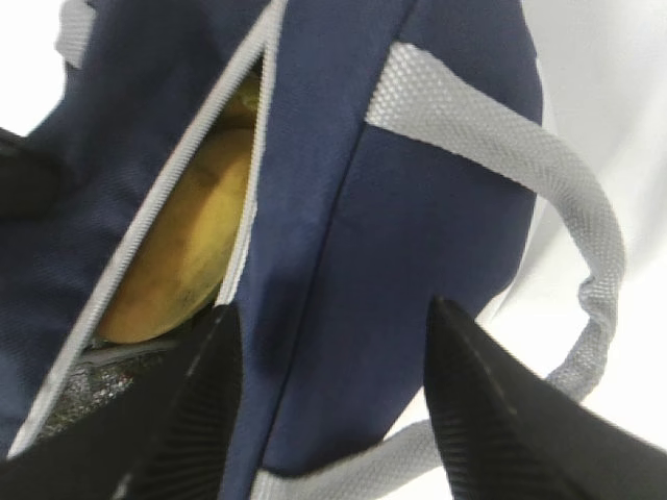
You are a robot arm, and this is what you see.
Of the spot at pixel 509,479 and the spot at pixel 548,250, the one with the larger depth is the spot at pixel 548,250.
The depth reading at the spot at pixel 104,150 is 183mm.
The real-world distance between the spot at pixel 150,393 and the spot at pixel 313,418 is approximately 65mm.
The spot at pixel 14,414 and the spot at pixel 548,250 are 247mm apart.
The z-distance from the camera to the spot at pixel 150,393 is 81mm.
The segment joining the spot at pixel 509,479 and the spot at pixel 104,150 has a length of 167mm.
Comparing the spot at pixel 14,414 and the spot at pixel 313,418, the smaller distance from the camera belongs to the spot at pixel 313,418.
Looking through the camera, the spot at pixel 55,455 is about 65mm away.
